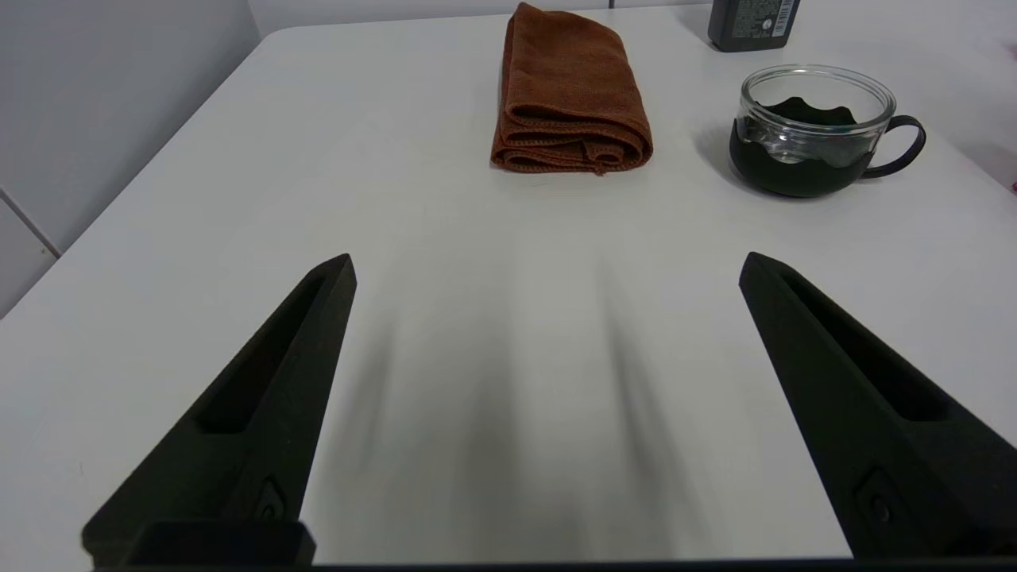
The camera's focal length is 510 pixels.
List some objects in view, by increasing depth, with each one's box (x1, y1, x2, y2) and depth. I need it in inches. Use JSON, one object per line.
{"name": "glass cup", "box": [729, 64, 926, 197], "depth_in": 10.0}
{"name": "brown folded towel", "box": [492, 2, 652, 174], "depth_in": 12.7}

